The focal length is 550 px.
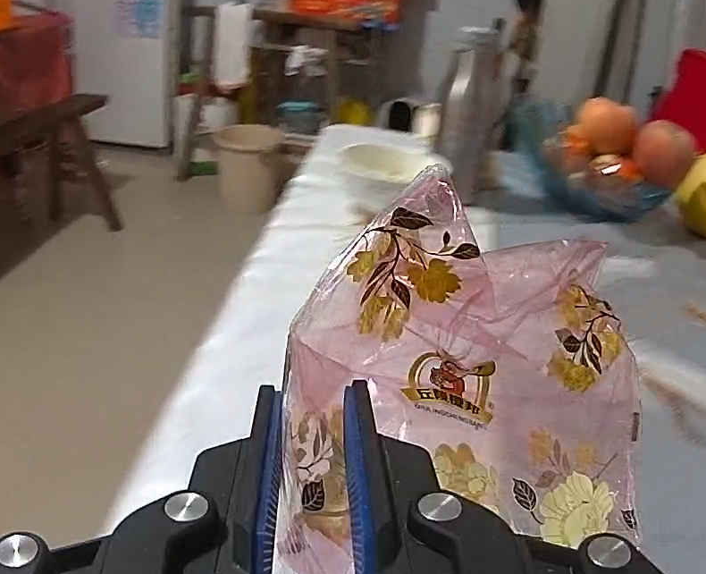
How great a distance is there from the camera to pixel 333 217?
1.623 ft

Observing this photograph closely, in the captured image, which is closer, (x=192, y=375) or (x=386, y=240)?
(x=386, y=240)

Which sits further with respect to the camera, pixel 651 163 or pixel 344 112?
pixel 344 112

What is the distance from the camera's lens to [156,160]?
213.9cm

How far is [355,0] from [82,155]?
1044mm

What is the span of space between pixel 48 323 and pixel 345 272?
1.31m

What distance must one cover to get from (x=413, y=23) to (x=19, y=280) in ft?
5.70

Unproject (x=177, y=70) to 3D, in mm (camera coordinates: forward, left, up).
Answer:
(2028, 703, 876)

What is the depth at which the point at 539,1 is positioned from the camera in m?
1.91

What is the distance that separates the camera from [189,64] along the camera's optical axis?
6.812 ft

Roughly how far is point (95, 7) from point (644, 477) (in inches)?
91.79

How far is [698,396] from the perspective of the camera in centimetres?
33.8

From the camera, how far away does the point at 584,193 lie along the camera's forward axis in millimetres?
560

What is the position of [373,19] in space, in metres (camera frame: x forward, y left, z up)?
(1.747, -0.080, 0.921)

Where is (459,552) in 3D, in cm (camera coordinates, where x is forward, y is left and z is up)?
(6.7, -1.5, -3.5)

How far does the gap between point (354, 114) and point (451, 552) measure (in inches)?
80.05

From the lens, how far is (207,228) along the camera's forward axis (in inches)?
68.16

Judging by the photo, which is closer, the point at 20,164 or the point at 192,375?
the point at 192,375

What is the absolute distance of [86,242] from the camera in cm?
155.3

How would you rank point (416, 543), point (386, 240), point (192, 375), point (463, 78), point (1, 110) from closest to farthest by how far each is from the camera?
point (416, 543) → point (386, 240) → point (192, 375) → point (463, 78) → point (1, 110)

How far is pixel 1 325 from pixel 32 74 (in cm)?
68.4

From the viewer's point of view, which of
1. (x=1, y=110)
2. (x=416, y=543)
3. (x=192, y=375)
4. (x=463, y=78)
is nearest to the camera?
(x=416, y=543)

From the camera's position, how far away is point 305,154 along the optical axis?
1.98 metres
